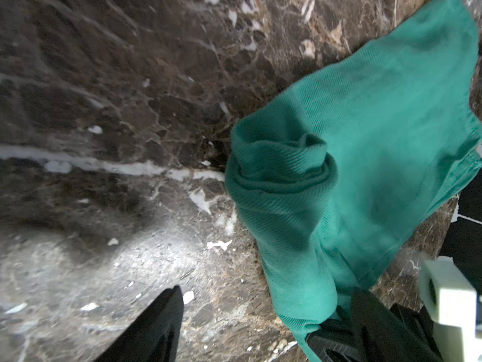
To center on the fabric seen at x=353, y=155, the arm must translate right.
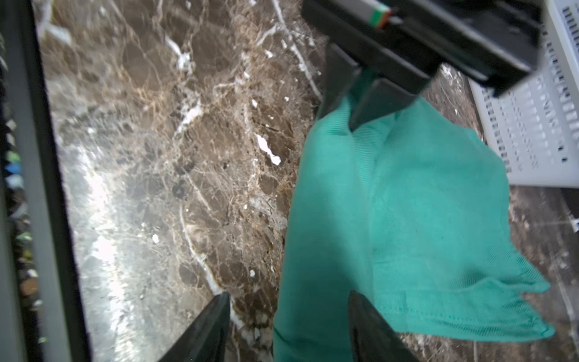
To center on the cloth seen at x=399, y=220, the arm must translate right.
